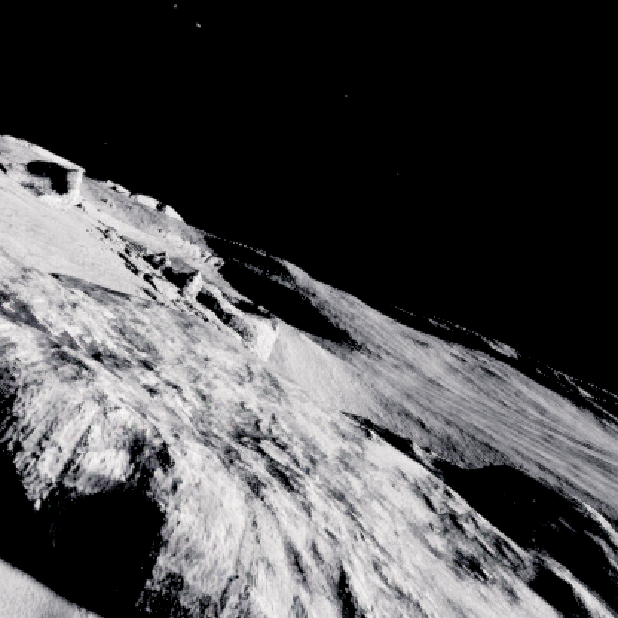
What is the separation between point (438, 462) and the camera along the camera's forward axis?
16.3 m

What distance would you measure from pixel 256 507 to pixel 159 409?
5.92ft

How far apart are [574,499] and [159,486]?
15.7 metres

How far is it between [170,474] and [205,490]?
1.40ft

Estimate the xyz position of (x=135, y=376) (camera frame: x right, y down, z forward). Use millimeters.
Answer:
(-2583, 992, 6842)

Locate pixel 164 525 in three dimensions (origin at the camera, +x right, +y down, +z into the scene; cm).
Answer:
(-133, 193, 432)

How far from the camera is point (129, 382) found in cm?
627

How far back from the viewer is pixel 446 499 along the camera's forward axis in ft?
41.4

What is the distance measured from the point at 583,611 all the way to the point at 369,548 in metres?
6.52

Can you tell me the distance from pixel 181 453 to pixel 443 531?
783cm

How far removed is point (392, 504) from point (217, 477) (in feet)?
20.2

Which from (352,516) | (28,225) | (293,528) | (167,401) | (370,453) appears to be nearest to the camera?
(293,528)

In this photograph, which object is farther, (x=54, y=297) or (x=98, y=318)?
(x=98, y=318)

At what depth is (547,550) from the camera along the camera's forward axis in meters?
13.1

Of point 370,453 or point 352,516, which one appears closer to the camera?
point 352,516

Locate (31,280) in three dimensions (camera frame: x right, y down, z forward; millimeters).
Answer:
(-4445, -455, 7065)

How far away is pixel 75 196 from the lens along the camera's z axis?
2345 centimetres

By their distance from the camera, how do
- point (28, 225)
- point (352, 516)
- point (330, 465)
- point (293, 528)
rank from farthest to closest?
point (28, 225), point (330, 465), point (352, 516), point (293, 528)

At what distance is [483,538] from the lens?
11741mm

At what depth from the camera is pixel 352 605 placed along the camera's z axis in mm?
5799

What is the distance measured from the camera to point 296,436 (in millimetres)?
10322

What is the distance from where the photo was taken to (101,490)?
4.18m

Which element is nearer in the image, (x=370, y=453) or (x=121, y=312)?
(x=121, y=312)
